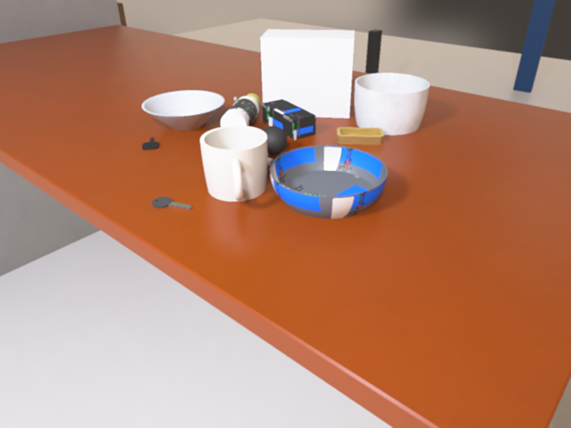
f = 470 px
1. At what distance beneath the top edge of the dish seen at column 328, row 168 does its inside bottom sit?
About 0.033 metres.
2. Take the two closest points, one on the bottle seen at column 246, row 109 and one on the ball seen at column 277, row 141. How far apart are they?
About 0.055 metres.
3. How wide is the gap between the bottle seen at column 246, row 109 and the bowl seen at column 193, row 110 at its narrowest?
About 0.014 metres.
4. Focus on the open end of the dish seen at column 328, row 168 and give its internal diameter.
About 0.141 metres.
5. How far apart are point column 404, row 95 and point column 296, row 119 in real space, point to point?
About 0.169 metres.
